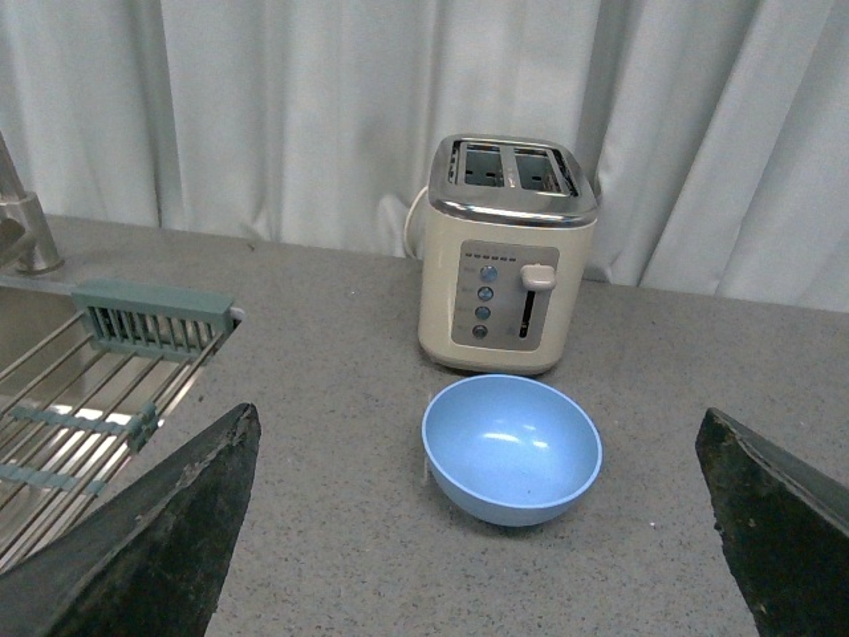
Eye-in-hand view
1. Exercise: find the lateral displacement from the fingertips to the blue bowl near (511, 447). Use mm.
66 mm to the right.
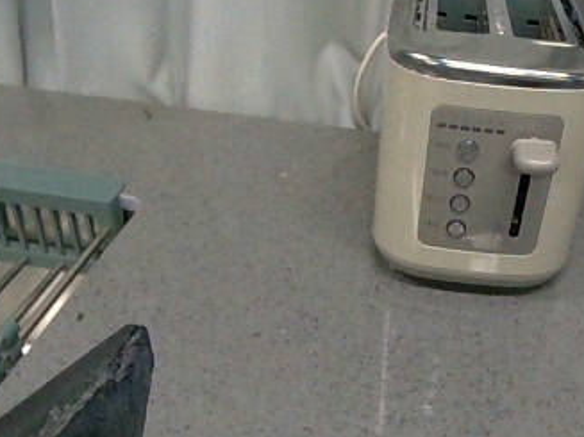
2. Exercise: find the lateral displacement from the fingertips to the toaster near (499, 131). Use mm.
69 mm to the right.
